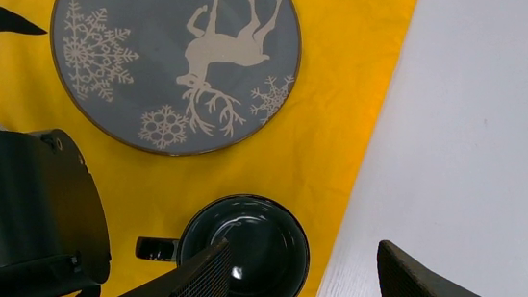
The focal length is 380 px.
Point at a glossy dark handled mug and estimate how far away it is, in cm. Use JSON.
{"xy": [267, 241], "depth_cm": 33.1}
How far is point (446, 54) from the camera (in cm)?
38.9
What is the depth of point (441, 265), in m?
0.368
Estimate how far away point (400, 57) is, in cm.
38.0
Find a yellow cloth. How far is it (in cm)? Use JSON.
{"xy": [302, 161], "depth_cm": 35.3}
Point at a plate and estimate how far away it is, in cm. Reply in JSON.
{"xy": [178, 61], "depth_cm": 34.2}
